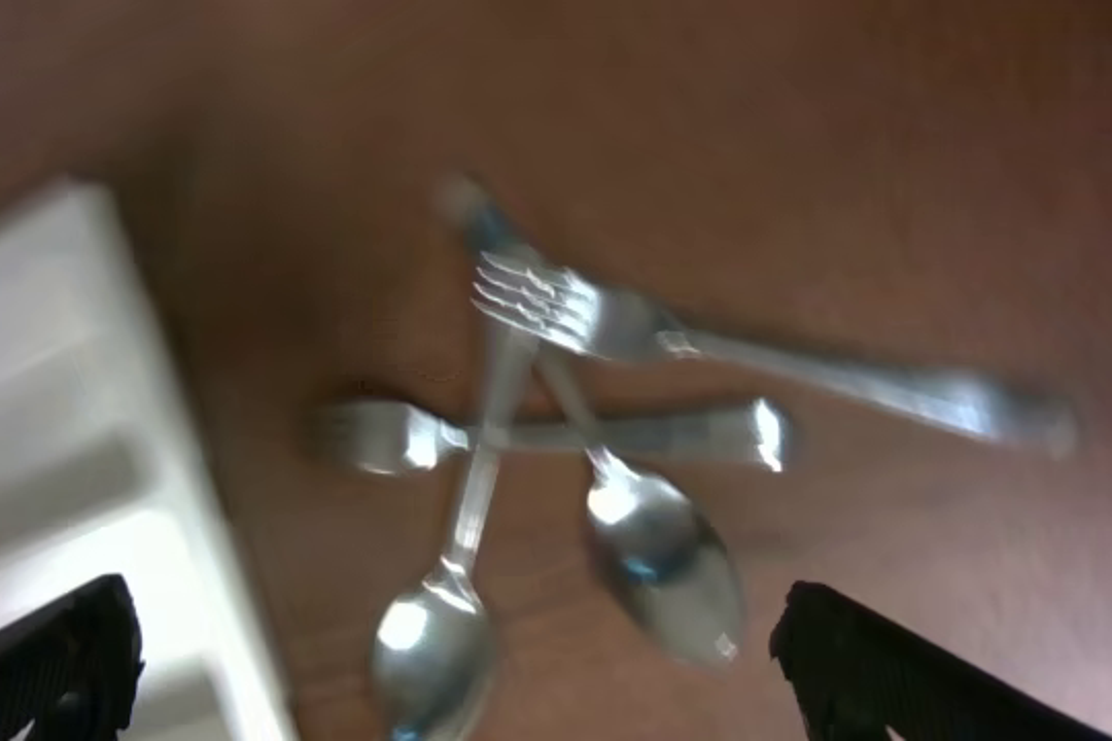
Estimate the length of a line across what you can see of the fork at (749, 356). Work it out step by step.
True span ≈ 19.7 cm
Endpoints: (473, 286), (1074, 439)
Span in the image = √((1074 - 473)² + (439 - 286)²) = 620 px
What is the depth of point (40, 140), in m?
0.297
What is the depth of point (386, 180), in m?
0.258
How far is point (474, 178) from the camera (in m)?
0.249
